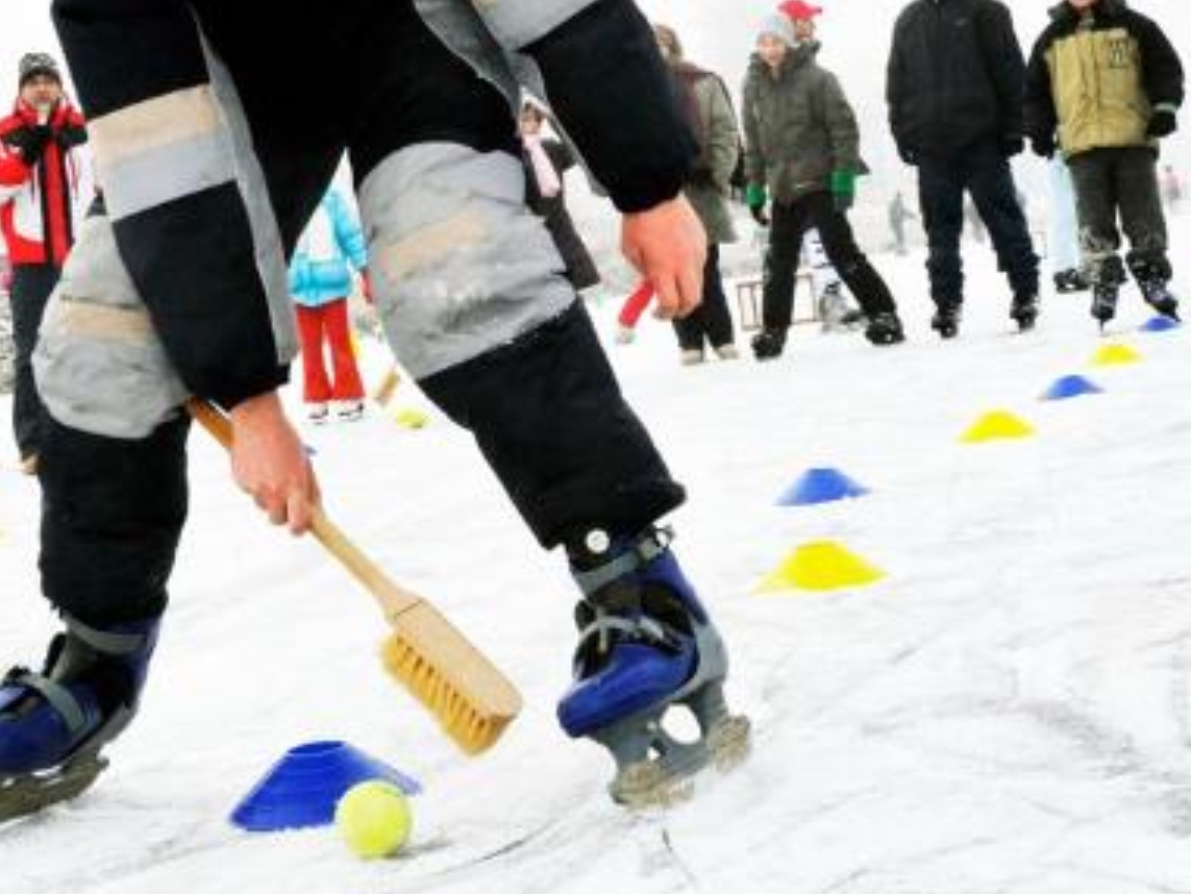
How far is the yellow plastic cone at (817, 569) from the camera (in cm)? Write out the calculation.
Opposite edges: (768, 575), (883, 575)
Actual size ~ 19.9 cm
Apparent size = 883 - 768 = 115 px
Focal length ~ 1810 px
Distance = focal length * actual size / apparent size = 1810 * 19.9 / 115 = 313.2 cm
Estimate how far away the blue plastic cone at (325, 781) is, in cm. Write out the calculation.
Opposite edges: (231, 824), (387, 763)
Actual size ~ 20.1 cm
Apparent size = sqrt((387 - 231)**2 + (824 - 763)**2) = 168 px
Distance = focal length * actual size / apparent size = 1810 * 20.1 / 168 = 216.6 cm
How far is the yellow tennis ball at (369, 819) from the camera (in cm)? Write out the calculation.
Opposite edges: (334, 819), (415, 819)
Actual size ~ 8.7 cm
Apparent size = 415 - 334 = 81 px
Distance = focal length * actual size / apparent size = 1810 * 8.7 / 81 = 194.4 cm
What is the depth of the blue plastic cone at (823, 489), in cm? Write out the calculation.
Opposite edges: (780, 499), (866, 488)
Actual size ~ 20.2 cm
Apparent size = sqrt((866 - 780)**2 + (499 - 488)**2) = 87 px
Distance = focal length * actual size / apparent size = 1810 * 20.2 / 87 = 420.3 cm
